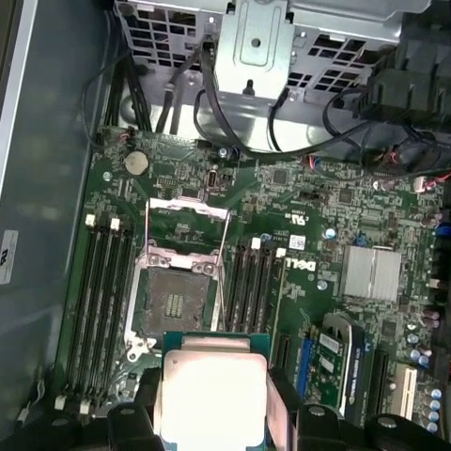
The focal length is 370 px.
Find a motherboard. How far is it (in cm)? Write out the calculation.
Position in the image: (201, 237)
Endpoints: (71, 268), (428, 298)
Size in the image = sqrt((428 - 71)**2 + (298 - 268)**2) = 358 px
Actual size ~ 30.4 cm
Depth = focal length * actual size / size in the image = 370 * 30.4 / 358 = 31.4 cm
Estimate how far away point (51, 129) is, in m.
0.230
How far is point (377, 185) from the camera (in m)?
0.320
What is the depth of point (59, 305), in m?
0.308
